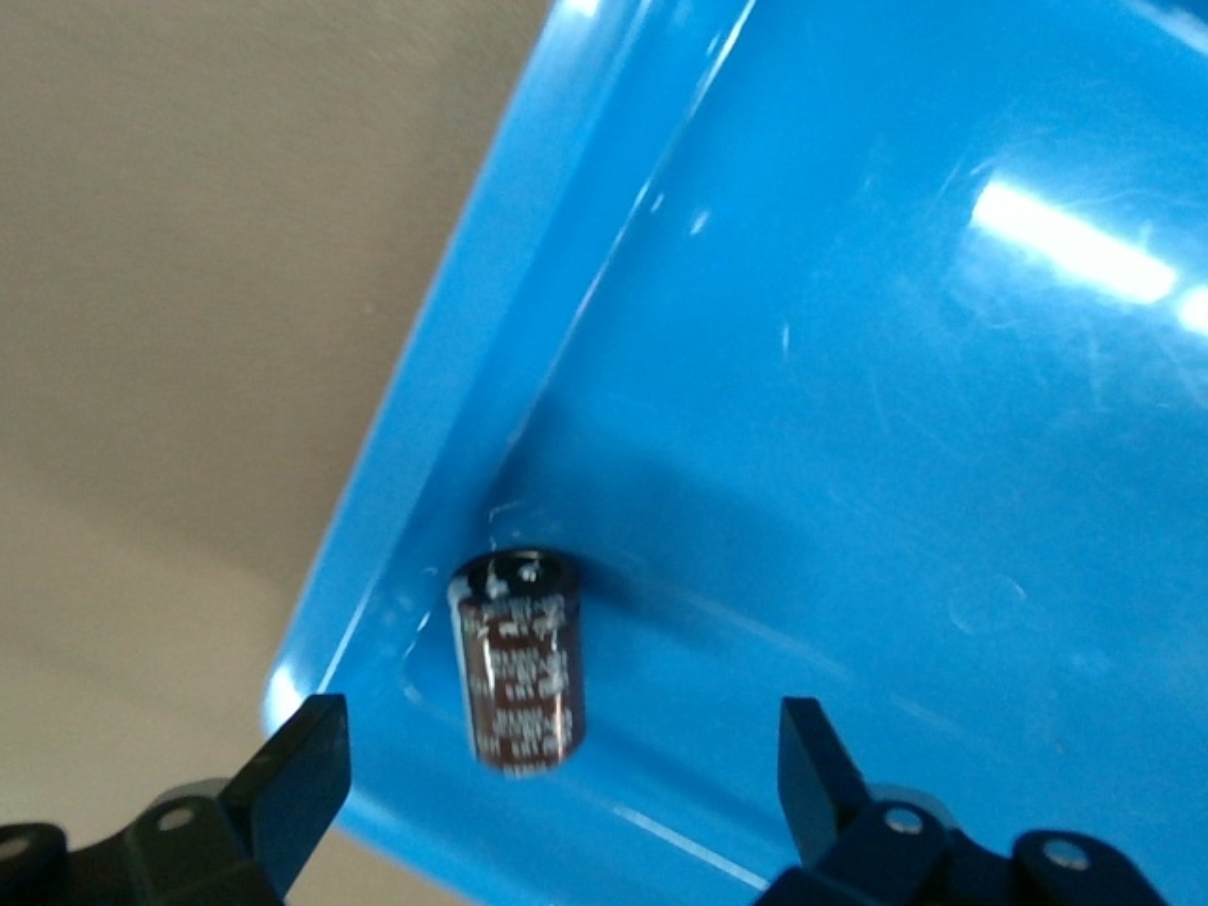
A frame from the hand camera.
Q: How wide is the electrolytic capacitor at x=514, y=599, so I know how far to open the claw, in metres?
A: about 0.026 metres
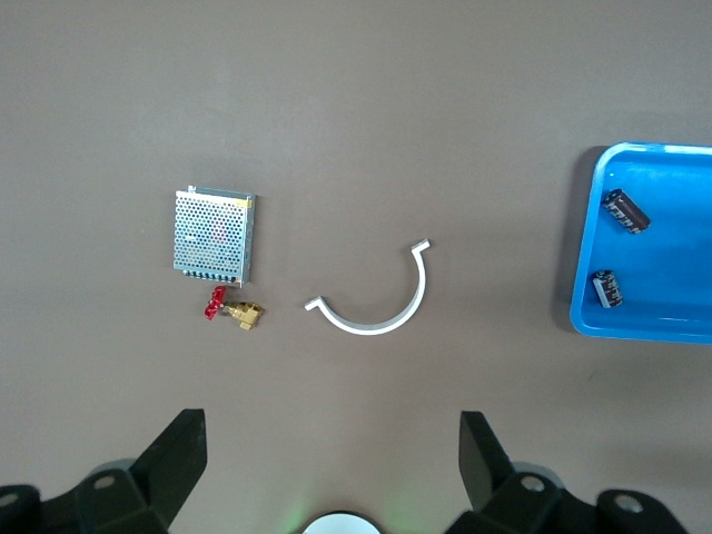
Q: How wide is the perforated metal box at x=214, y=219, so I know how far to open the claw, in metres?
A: about 0.105 metres
